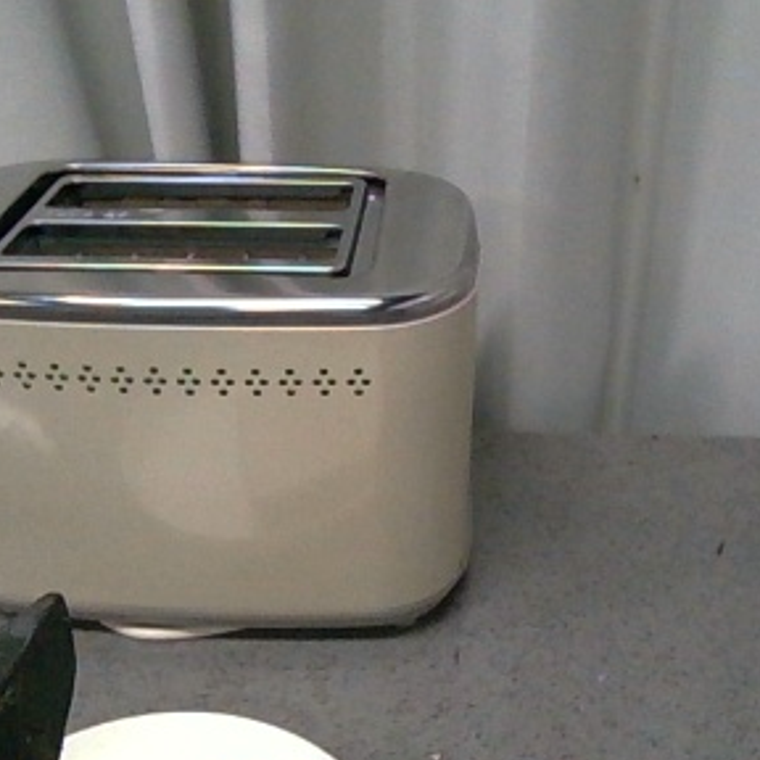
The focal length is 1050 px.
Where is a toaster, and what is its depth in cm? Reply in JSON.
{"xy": [188, 376], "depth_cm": 41.5}
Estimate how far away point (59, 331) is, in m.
0.408
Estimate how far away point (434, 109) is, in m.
0.607
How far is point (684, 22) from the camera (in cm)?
57.6
